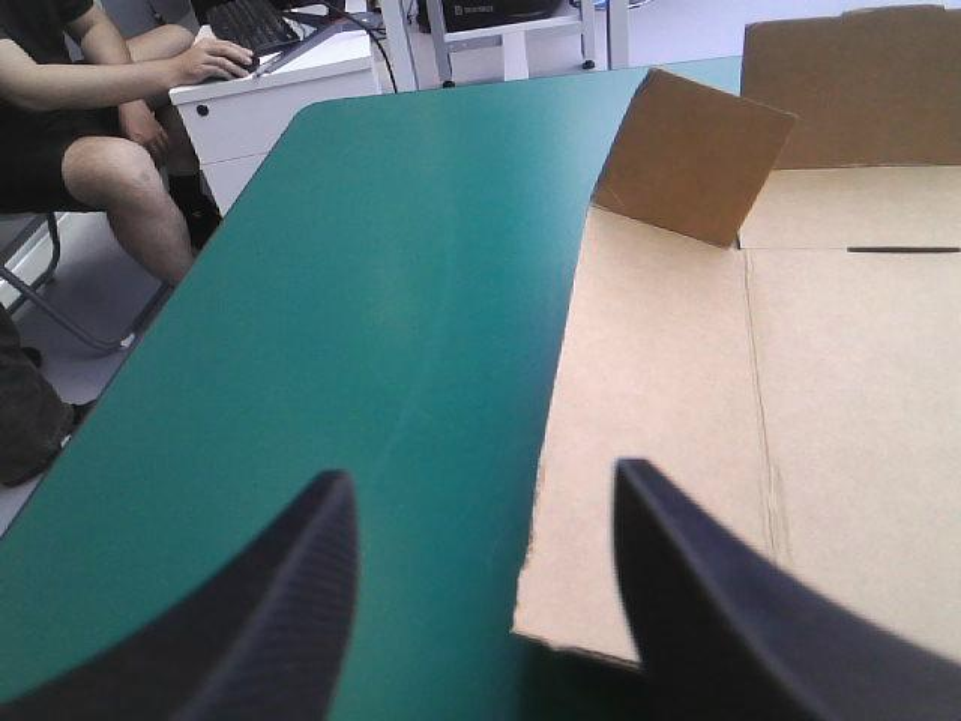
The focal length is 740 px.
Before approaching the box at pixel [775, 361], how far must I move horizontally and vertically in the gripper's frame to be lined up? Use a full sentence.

The alignment correction needed for the box at pixel [775, 361] in the tool frame is 153 mm to the right and 80 mm down.

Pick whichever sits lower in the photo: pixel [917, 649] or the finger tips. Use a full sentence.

Pixel [917, 649] is lower in the photo.

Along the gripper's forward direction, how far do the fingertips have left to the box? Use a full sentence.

Only counting the approach direction, the box is forward of the fingertip plane by 245 mm.

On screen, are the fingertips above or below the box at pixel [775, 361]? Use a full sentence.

In the photo, the fingertips are below the box at pixel [775, 361].

